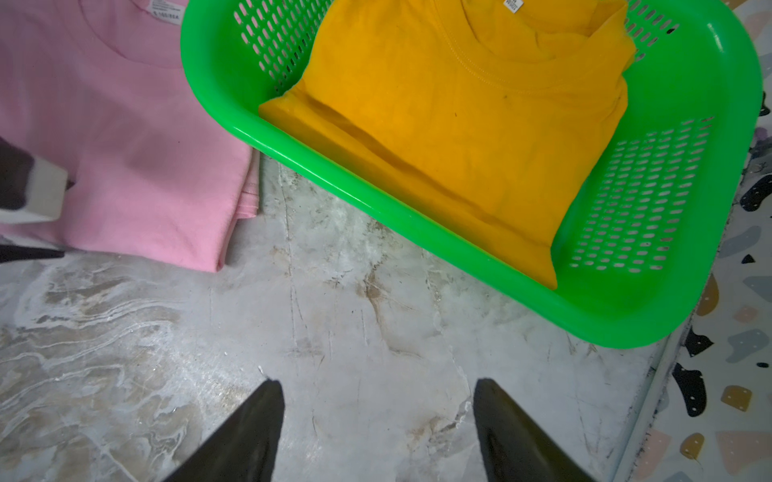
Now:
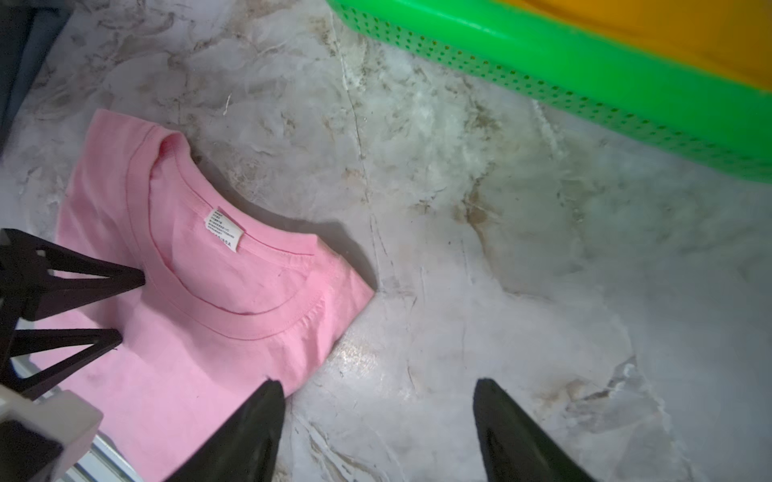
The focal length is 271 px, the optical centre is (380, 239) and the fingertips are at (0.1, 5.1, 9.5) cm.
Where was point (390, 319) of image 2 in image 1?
[301, 375]
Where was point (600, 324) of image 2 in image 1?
[450, 373]
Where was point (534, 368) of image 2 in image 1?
[408, 409]
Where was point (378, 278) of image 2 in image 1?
[293, 339]
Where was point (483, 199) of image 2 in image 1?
[377, 280]
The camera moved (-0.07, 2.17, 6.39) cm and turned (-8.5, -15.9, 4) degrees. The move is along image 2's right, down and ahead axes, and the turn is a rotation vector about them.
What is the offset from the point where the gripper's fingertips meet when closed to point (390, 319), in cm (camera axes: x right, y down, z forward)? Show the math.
Match in image 1: (301, 375)
Lens distortion: small
With the camera's turn undone = (301, 375) rotated by (8.5, 15.9, -4) degrees = (388, 326)
Disparity in y = 326 - 319 = 7 px, too small to triangulate
Depth by eye ≈ 20.3 cm
Right of the camera ≈ 0.8 cm
Down from the camera ≈ 5.6 cm
From the fingertips = (right, down, depth) - fingertips = (0.8, 5.6, 20.3) - (0.1, 5.1, 9.5) = (0.7, 0.5, 10.8) cm
Between the fingers? no
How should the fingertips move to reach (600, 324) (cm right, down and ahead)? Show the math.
Match in image 1: (450, 373)
Lens distortion: small
With the camera's turn undone = (450, 373) rotated by (8.5, 15.9, -4) degrees = (540, 331)
Disparity in x = 540 - 600 = -60 px
Pixels from centre = 540 - 380 = 160 px
Depth = (focal length * move right - pixels from centre * move ahead) / disparity = (271 * (-0.07) - 160 * 6.39) / (-60) = (-18.97 - 1022.4) / (-60) = -1041.37 / (-60) = 17.4 cm
Right of the camera ≈ 14.2 cm
Down from the camera ≈ 5.0 cm
From the fingertips = (right, down, depth) - fingertips = (14.2, 5.0, 17.4) - (0.1, 5.1, 9.5) = (14.1, -0.1, 7.9) cm
Between the fingers? no
